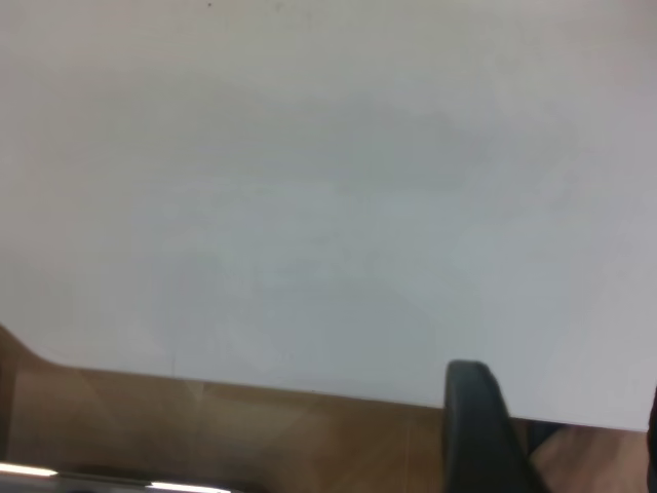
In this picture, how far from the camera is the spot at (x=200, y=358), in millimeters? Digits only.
387
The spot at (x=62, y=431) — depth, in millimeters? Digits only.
1428
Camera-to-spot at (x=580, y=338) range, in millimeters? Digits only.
401
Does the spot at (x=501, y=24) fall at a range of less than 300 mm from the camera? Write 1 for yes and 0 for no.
0
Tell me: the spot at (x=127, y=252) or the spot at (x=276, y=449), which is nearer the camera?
spot at (x=127, y=252)
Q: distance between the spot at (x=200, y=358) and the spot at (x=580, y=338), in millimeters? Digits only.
240
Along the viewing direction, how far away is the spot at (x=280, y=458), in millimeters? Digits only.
1439
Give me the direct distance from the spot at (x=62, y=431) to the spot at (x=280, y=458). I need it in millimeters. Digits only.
499
